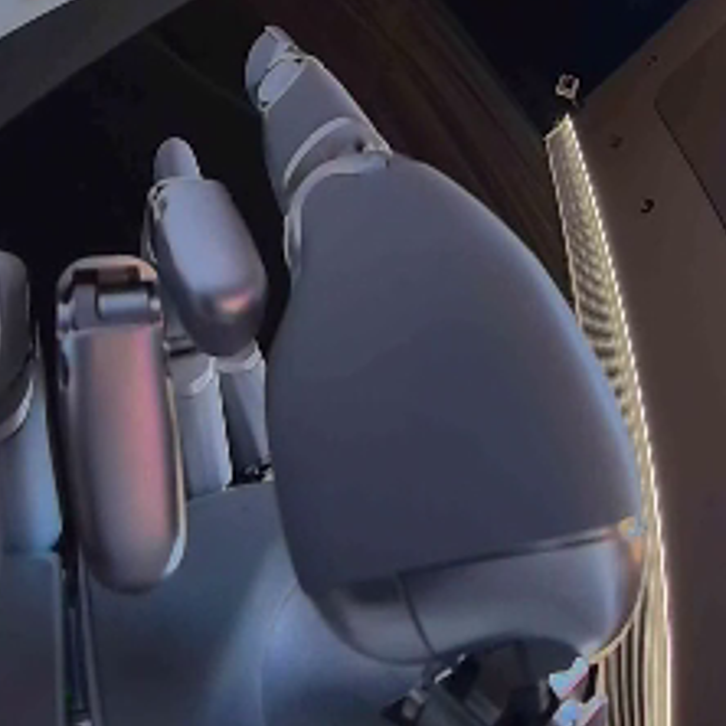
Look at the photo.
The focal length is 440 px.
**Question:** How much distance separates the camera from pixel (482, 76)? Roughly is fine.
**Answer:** The image puts pixel (482, 76) at a depth of 250 centimetres.

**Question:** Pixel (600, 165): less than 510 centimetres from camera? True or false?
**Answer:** True.

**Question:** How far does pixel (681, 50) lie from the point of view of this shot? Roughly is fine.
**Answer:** The camera sees pixel (681, 50) at a depth of 210 centimetres.

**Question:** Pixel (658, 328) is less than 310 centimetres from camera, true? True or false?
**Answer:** True.

